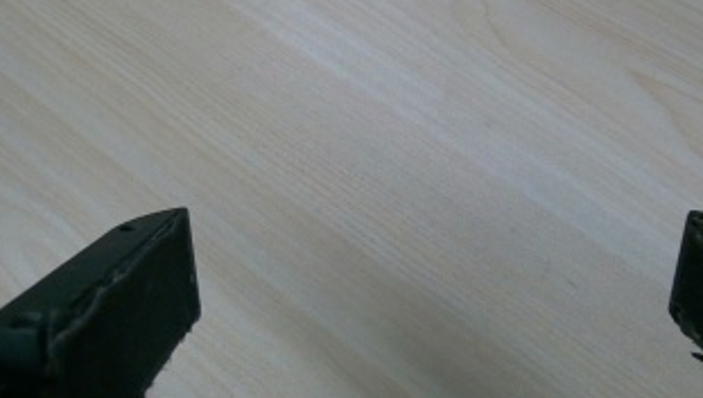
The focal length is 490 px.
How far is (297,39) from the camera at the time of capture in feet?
0.676

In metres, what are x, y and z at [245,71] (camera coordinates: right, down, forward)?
(-0.043, -0.052, 0.204)

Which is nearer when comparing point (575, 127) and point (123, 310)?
point (123, 310)

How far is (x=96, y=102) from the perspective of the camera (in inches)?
8.15

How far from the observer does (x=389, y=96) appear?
193 millimetres

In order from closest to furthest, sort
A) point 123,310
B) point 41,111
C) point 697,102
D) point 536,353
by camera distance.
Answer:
point 123,310, point 536,353, point 697,102, point 41,111

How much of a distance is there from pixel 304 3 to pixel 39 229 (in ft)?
0.448

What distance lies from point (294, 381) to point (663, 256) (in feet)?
0.436

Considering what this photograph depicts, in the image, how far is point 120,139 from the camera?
20.0cm

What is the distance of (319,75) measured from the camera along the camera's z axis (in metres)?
0.199

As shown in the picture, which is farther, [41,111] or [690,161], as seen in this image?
[41,111]

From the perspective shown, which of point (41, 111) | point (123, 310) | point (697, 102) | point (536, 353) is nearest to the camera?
point (123, 310)

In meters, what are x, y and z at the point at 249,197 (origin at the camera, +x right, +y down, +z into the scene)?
(-0.037, 0.000, 0.186)

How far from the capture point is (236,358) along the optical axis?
0.554 feet

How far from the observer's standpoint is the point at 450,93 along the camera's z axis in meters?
0.191

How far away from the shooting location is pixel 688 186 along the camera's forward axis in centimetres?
16.9

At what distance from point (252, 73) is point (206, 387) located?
0.120 m

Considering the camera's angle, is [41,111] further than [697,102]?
Yes

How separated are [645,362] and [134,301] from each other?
0.507 ft

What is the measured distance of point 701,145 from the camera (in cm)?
17.3

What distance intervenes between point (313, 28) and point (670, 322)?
174 millimetres

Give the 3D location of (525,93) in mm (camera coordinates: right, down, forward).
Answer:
(68, -41, 187)

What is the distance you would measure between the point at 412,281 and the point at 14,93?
0.181 m
